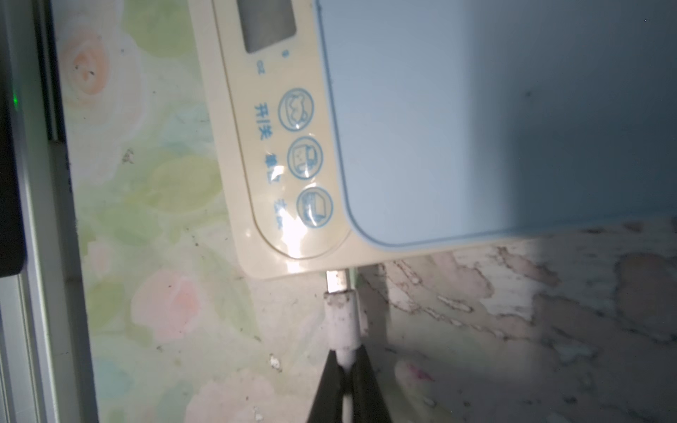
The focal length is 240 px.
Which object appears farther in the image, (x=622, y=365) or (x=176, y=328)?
(x=176, y=328)

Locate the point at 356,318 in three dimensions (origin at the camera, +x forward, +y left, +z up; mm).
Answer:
(84, -5, -32)

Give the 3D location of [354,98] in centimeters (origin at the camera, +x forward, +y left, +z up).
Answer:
(6.7, -0.4, 3.2)

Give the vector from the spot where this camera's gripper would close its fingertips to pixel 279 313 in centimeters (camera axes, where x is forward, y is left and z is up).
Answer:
(0.8, 2.8, 1.2)

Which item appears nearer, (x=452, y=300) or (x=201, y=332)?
(x=452, y=300)

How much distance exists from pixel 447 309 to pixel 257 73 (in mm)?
102

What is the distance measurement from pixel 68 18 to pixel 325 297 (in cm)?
18.4

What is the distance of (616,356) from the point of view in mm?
76

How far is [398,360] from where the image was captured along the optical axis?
0.09m

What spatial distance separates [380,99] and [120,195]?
0.448 feet

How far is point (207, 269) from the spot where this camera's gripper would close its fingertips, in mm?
71

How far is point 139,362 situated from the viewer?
0.407ft

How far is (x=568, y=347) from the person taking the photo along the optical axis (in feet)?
0.26

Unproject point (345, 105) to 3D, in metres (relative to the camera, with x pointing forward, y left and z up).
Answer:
(0.068, -0.001, 0.030)

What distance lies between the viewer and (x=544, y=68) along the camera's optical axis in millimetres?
62

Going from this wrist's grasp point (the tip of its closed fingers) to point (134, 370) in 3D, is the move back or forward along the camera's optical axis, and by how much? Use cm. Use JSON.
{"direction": "forward", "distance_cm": 3.0}

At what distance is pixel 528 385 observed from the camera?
8.3 centimetres

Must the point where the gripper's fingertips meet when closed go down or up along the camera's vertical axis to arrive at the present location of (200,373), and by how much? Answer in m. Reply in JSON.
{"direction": "down", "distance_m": 0.019}

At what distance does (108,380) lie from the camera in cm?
13.0

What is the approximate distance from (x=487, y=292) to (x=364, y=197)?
0.183 feet

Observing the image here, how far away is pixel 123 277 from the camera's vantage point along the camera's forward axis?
123 mm

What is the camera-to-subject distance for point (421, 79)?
6.4 cm

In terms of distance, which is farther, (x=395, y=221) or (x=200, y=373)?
(x=200, y=373)

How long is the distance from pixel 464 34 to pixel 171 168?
125 mm

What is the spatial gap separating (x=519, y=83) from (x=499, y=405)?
0.10 metres
